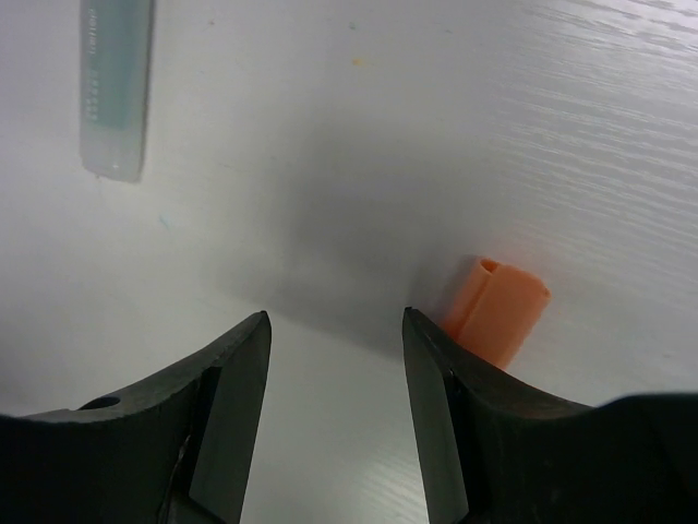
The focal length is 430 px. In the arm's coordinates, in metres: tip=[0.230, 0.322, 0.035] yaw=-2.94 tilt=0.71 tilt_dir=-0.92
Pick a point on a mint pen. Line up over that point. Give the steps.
Mint pen: at (115, 26)
Spot straight below the gripper: (348, 309)
Offset right in the picture ≈ -0.075 m
Offset up in the picture ≈ 0.100 m
Picture right, in the arm's axes = (cos(yaw), sin(yaw)) = (cos(-2.94), sin(-2.94)) = (-0.980, -0.200)
Picture up, in the arm's axes = (-sin(yaw), cos(yaw)) = (0.200, -0.980)
Move = offset right × picture right + offset up × picture up = -0.075 × (-0.980, -0.200) + 0.100 × (0.200, -0.980) = (0.093, -0.083) m
New position = tip + move = (0.230, 0.322) + (0.093, -0.083) = (0.323, 0.239) m
Distance to move = √(0.093² + (-0.083)²) = 0.125 m
Lined up to begin with (within 0.02 m)? 0.125 ≥ 0.02, so no
